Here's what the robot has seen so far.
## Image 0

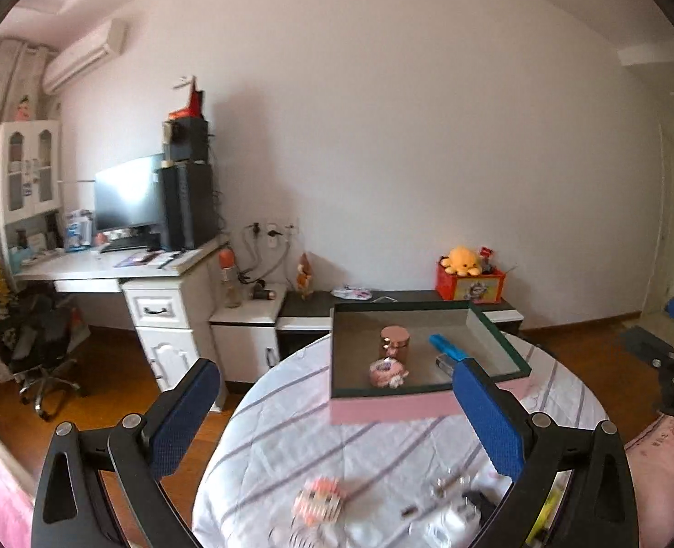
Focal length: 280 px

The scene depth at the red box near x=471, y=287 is 1.26 m.
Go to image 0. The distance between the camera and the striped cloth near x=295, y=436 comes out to 0.29 m.
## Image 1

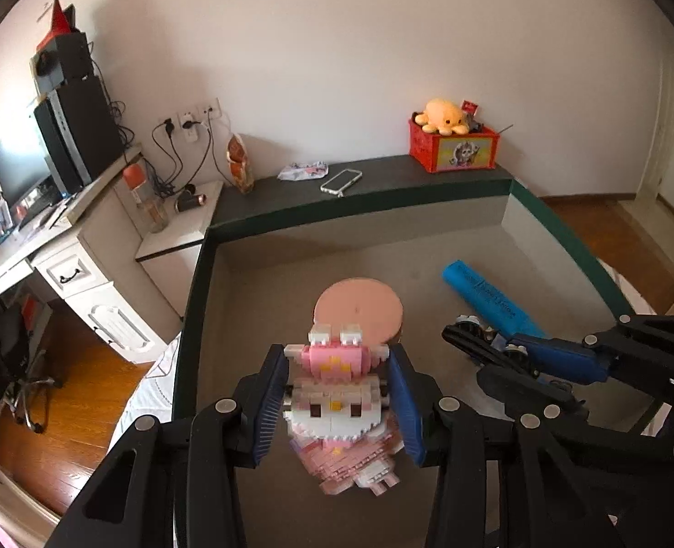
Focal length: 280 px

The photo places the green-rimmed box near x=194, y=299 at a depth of 0.16 m.
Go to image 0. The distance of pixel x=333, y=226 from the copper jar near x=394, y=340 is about 1.03 m.
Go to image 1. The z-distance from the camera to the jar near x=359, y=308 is 0.14 m.
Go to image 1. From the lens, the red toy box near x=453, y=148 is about 0.90 m away.
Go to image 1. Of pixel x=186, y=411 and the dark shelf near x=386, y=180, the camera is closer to pixel x=186, y=411.
